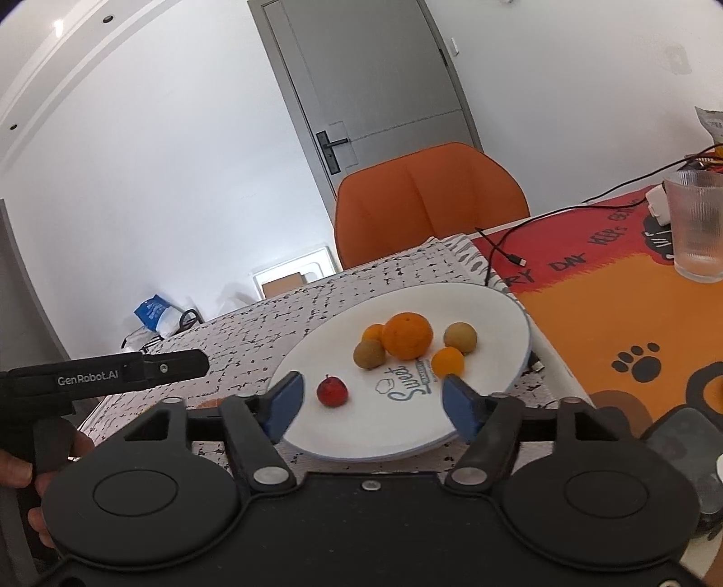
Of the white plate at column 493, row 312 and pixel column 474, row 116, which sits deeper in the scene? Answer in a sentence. Of the white plate at column 493, row 312 and pixel column 474, row 116, the camera is farther from pixel column 474, row 116.
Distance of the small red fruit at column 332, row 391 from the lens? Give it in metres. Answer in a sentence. The estimated depth of the small red fruit at column 332, row 391 from the camera is 0.254 m.
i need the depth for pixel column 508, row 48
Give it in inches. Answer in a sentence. The estimated depth of pixel column 508, row 48 from the camera is 33.6 in.
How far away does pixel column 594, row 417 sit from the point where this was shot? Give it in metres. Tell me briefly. Pixel column 594, row 417 sits 0.072 m from the camera.
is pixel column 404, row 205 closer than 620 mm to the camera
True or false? false
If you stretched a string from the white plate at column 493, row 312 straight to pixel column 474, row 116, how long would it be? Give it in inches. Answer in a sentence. The 3D distance between the white plate at column 493, row 312 and pixel column 474, row 116 comes to 63.4 in.
